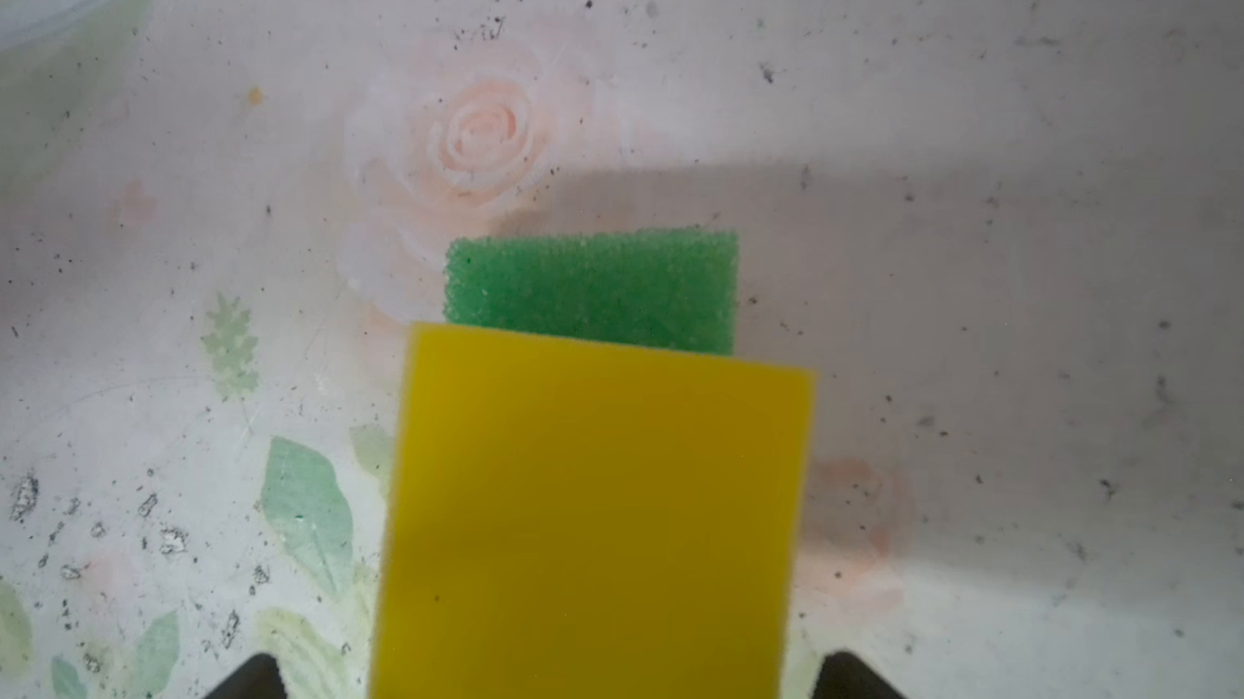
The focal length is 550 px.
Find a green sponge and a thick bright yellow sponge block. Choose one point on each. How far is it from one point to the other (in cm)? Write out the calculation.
Green sponge: pixel (648, 286), depth ≈ 12.1 cm
Thick bright yellow sponge block: pixel (600, 478), depth ≈ 9.2 cm
Offset in the image plane ≈ 3.7 cm
Depth offset = 12.1 - 9.2 = 2.9 cm
Distance = sqrt(offset in the image plane^2 + depth offset^2) = sqrt(3.7^2 + 2.9^2) = 4.7 cm
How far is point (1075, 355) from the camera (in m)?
0.140
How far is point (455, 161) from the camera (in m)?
0.176
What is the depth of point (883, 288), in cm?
15.0
